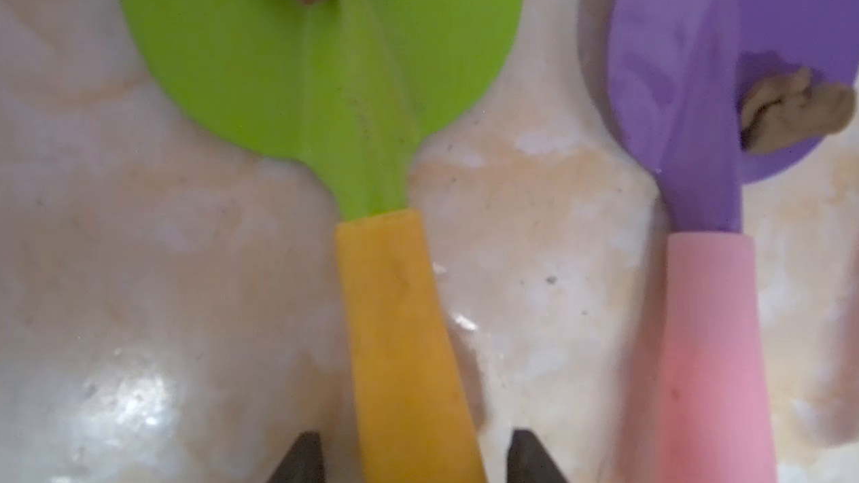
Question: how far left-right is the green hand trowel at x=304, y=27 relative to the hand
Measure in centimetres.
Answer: 2.0 cm left

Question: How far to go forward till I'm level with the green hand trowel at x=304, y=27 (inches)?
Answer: 1.1 in

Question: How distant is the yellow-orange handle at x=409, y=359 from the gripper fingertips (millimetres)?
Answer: 31 mm

